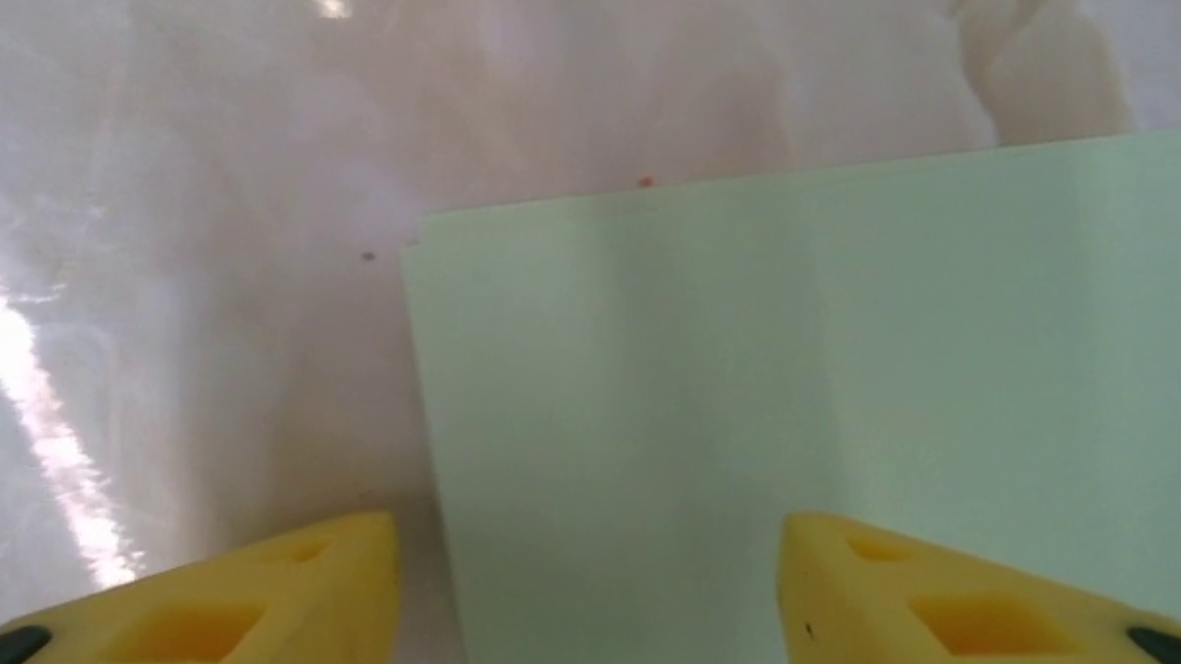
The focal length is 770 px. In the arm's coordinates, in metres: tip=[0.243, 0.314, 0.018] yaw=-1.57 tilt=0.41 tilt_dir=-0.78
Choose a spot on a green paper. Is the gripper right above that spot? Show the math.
Green paper: at (946, 349)
Going straight down, the gripper lands at: (569, 512)
Gap right in the picture ~ 0.060 m
Gap up in the picture ~ 0.018 m
Picture right, in the arm's axes = (cos(yaw), sin(yaw)) = (cos(-1.57), sin(-1.57)) = (0.001, -1.000)
Picture up, in the arm's axes = (-sin(yaw), cos(yaw)) = (1.000, 0.001)
Move = gap right * picture right + gap up * picture up = 0.060 * (0.001, -1.000) + 0.018 * (1.000, 0.001) = (0.018, -0.060) m
Goal = tip + move = (0.243, 0.314) + (0.018, -0.060) = (0.261, 0.254) m
Length of the move = sqrt(0.018**2 + (-0.060)**2) = 0.063 m
Lined up (within 0.02 m)? 0.063 >= 0.02, so no
